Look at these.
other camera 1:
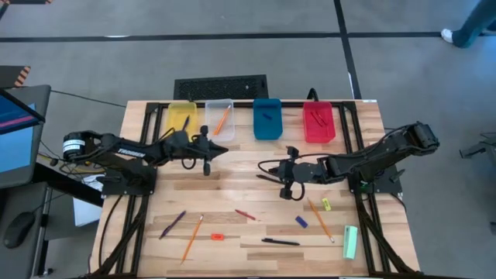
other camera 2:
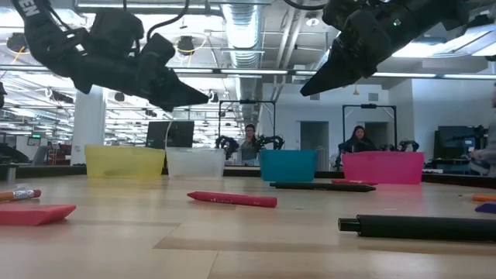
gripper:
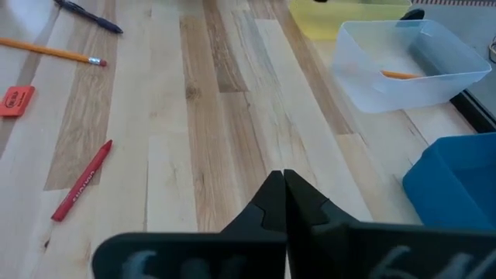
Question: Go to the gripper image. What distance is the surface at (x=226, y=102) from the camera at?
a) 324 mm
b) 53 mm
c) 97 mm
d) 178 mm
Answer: a

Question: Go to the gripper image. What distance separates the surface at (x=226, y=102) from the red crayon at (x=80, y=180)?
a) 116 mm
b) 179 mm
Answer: b

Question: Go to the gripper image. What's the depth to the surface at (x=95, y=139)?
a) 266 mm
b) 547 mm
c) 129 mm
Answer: a

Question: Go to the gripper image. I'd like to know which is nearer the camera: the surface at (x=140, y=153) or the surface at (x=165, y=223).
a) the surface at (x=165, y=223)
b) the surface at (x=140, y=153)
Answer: a

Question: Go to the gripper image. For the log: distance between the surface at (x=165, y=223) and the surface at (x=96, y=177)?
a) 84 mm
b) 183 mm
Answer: a

